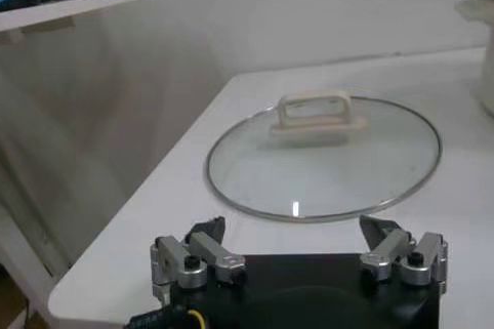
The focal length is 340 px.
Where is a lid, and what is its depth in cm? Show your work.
Position in the image: (324, 158)
Edges: (207, 156), (440, 156)
Apparent size = 440 − 207 = 233 px
Actual size ≈ 27.6 cm
Depth = focal length × actual size / apparent size = 340 × 27.6 / 233 = 40.3 cm
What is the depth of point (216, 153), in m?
0.448
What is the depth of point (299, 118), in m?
0.414
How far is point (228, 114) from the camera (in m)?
0.570
